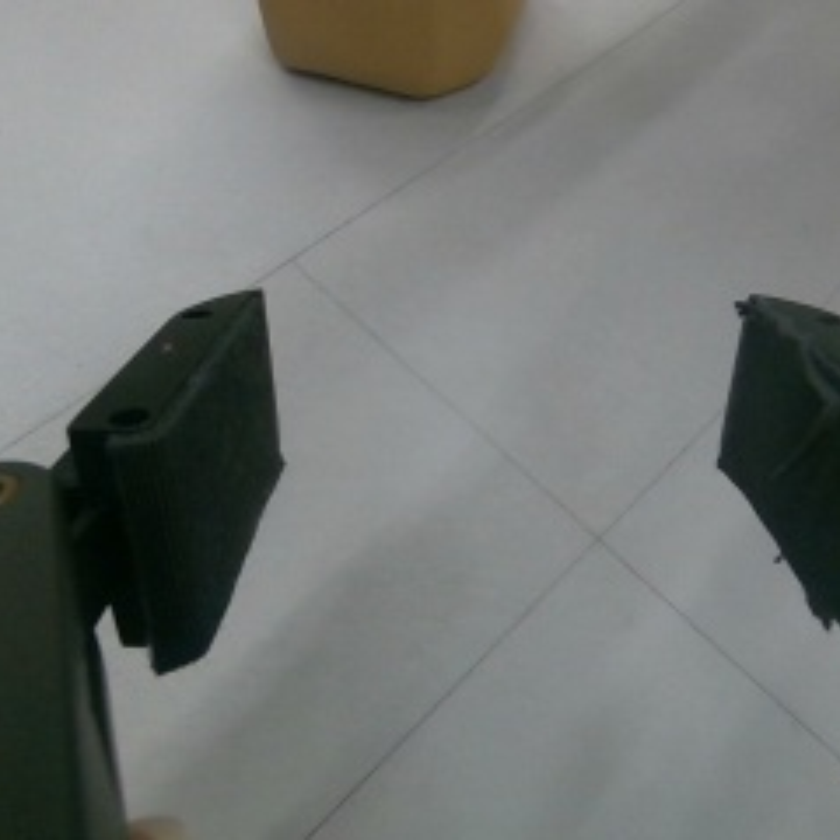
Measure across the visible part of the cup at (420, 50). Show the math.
True size ≈ 6.1 cm
Opposite edges: (271, 50), (505, 50)
Apparent size = 505 − 271 = 234 px
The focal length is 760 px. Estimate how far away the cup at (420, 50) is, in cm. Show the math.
Distance = focal length × true size / apparent size = 760 × 6.1 / 234 = 19.8 cm
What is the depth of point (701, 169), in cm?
19.4
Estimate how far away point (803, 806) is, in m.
0.123
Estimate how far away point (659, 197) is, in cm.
18.9
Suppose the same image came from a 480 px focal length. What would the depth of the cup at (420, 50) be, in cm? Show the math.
Distance = focal length × true size / apparent size = 480 × 6.1 / 234 = 12.5 cm
